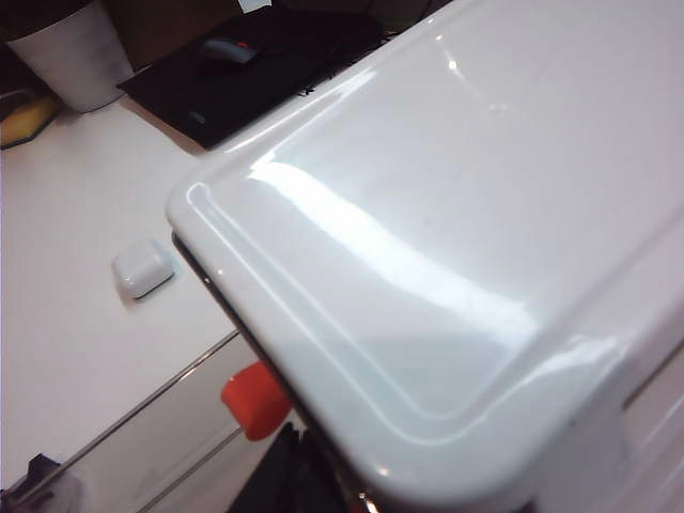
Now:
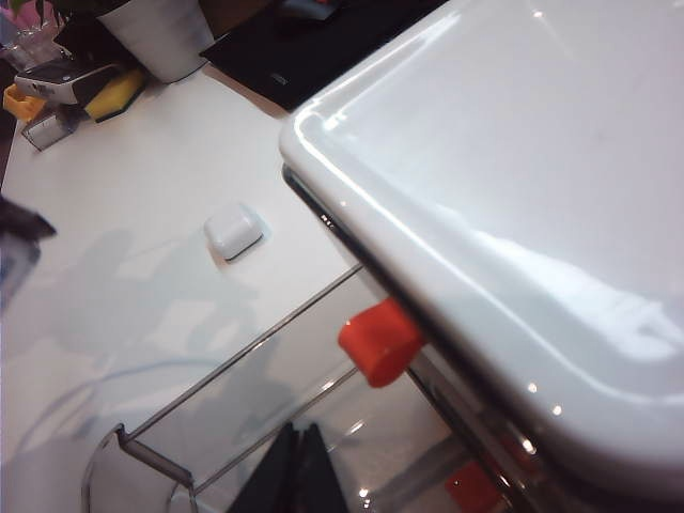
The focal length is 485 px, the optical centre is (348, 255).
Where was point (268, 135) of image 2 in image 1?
[183, 172]
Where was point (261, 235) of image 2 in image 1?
[172, 273]
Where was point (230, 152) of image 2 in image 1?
[144, 188]
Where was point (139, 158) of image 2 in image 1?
[46, 190]
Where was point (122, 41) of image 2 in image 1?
[33, 68]
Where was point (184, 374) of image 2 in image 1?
[83, 421]
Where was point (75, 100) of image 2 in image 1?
out of view
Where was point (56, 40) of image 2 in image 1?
out of view
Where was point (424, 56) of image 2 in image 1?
[306, 135]
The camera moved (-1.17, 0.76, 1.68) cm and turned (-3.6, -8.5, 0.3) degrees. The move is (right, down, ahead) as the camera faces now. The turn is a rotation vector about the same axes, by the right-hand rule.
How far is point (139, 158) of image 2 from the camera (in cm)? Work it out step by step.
In image 1: (46, 190)
Lens distortion: small
Corrected for the turn = (46, 190) rotated by (3.6, 8.5, -0.3) degrees = (135, 166)
Parallax in y = 166 − 158 = 8 px, too small to triangulate
Depth ≈ 65.4 cm
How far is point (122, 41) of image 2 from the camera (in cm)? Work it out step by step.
In image 1: (33, 68)
Lens distortion: small
Corrected for the turn = (33, 68) rotated by (3.6, 8.5, -0.3) degrees = (120, 50)
Parallax in y = 50 − 41 = 9 px, too small to triangulate
Depth ≈ 81.1 cm
